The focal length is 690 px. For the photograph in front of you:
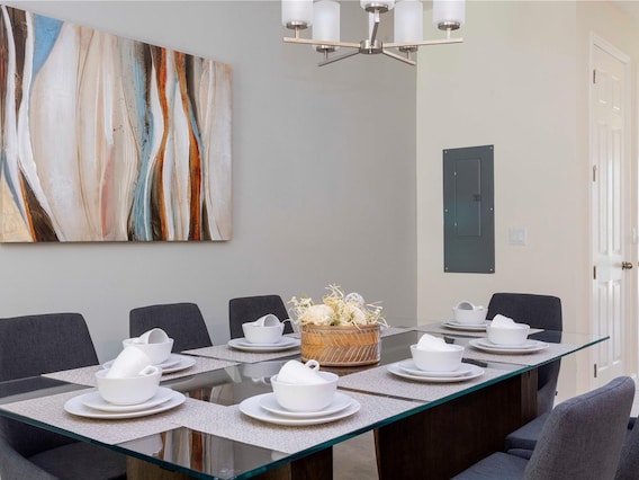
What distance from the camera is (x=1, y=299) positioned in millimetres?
2708

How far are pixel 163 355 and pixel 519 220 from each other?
2983mm

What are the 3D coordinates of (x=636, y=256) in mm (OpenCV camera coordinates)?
(2294, 118, 5042)

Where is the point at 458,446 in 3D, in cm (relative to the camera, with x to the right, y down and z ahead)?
(52, 77, 258)

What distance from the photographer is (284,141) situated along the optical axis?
3964mm

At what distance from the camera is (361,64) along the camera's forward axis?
449 centimetres

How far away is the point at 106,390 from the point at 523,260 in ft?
11.1

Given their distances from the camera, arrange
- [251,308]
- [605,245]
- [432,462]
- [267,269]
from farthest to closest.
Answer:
[605,245], [267,269], [251,308], [432,462]

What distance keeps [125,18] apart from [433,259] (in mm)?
2676

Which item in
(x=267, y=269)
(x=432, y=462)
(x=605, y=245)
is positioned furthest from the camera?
(x=605, y=245)

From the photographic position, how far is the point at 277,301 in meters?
3.29

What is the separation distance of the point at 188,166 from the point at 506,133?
2181mm

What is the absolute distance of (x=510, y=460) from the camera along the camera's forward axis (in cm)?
211

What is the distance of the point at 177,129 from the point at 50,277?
0.93m

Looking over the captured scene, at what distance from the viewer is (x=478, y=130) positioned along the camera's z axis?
460 cm

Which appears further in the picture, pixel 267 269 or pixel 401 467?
pixel 267 269

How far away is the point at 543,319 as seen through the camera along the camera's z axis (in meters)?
3.19

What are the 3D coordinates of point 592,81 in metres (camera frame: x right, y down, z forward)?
(1.70, -0.99, 4.34)

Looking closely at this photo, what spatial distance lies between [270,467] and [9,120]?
6.72ft

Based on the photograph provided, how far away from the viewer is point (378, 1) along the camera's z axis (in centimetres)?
235

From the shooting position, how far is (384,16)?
15.2 feet

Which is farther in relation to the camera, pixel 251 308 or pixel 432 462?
pixel 251 308
